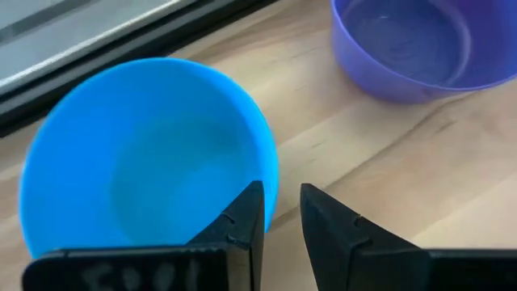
Based on this wrist cam shot, is the blue bowl at 153,145 left of where the TCP is now? Return a boolean.

true

how far is the hand from the purple mini bowl at 424,51 at the finger tips

Close to 15.3 cm.

How far does the arm still need to advance before the fingertips are even with the blue bowl at 153,145?

It's 5.8 cm.

vertical gripper-frame offset to the blue bowl at 153,145?

Moving 0.1 cm up aligns it.

